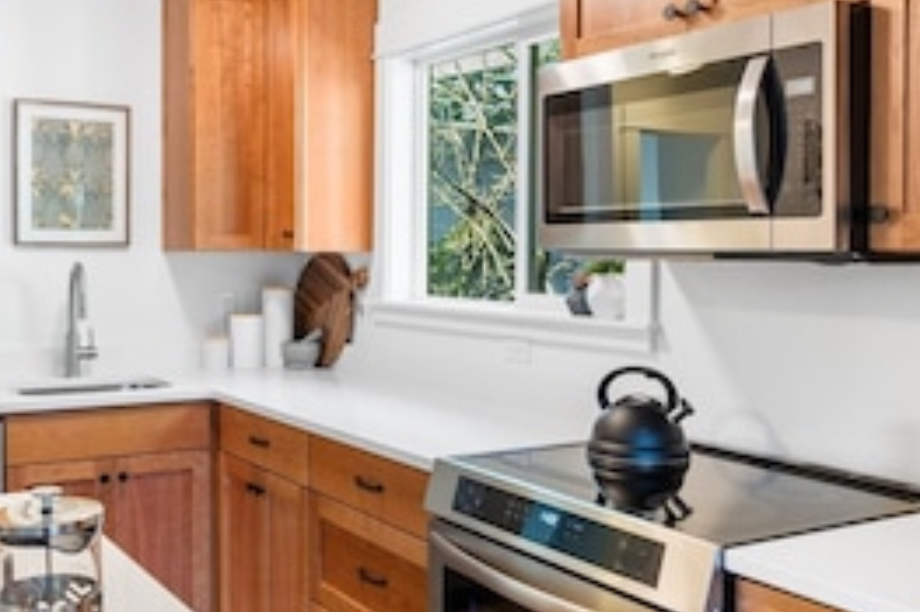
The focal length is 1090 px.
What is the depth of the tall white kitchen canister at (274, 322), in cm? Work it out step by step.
Endpoints: (276, 285), (276, 369)
Physical size ≈ 31.6 cm
Size in the image = 369 − 285 = 84 px
Depth = focal length × physical size ÷ size in the image = 1090 × 31.6 ÷ 84 = 410.0 cm
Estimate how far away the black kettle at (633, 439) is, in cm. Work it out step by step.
Endpoints: (638, 365), (639, 515)
Physical size ≈ 28.3 cm
Size in the image = √((639 − 638)² + (515 − 365)²) = 150 px
Depth = focal length × physical size ÷ size in the image = 1090 × 28.3 ÷ 150 = 205.6 cm
